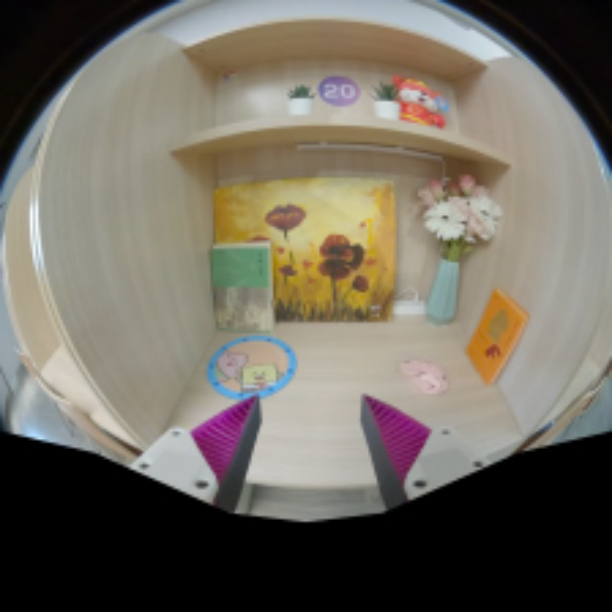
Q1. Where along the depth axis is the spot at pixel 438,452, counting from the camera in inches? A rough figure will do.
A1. 3 in

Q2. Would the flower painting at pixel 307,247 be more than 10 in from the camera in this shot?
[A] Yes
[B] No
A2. A

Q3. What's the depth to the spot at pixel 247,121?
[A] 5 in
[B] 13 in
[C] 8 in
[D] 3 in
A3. B

